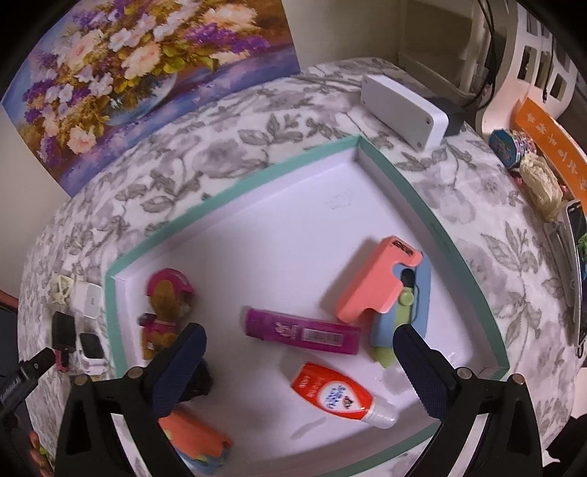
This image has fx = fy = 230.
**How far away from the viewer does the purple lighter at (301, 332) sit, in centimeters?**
14.1 centimeters

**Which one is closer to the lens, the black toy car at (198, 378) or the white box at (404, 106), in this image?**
the black toy car

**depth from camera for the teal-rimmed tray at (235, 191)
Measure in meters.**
0.178 meters

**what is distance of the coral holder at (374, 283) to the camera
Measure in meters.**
0.136 meters

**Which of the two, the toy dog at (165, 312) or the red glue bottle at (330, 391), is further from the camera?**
the toy dog

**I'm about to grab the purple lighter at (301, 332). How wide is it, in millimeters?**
20 millimeters

